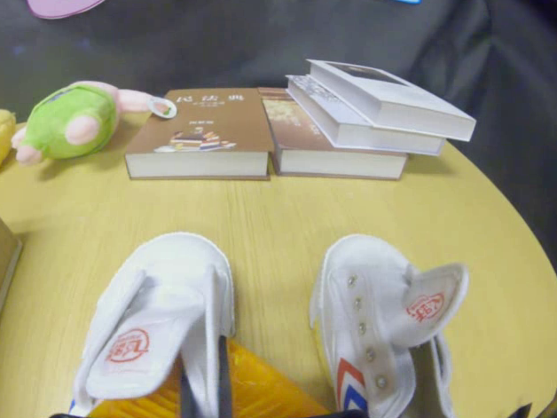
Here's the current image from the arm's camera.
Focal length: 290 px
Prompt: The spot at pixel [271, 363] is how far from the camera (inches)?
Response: The camera is 7.1 inches from the spot at pixel [271, 363].

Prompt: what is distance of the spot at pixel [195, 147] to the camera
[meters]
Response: I'd estimate 0.313 meters.

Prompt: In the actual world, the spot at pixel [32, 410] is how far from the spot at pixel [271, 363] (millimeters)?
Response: Approximately 192 millimeters.

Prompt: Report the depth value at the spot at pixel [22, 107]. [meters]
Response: 0.551 meters or so.

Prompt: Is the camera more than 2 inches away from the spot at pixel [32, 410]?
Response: yes

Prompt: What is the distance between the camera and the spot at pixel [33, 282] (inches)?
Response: Its depth is about 7.3 inches.

